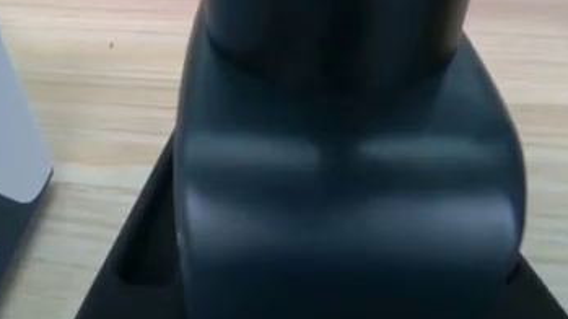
Input: Looking at this photo, what's the depth of pixel (199, 220)?
Output: Approximately 56 mm.
Input: Could you estimate how far pixel (127, 139) is from the camera?
Output: Depth: 213 mm.
Input: In this picture, how far from the camera is pixel (523, 85)?
Output: I'd say 246 mm.
Input: Guess how far pixel (264, 52) is from the lens.
Output: About 60 mm.
Input: please estimate depth for pixel (2, 155)
Output: I'd estimate 151 mm.
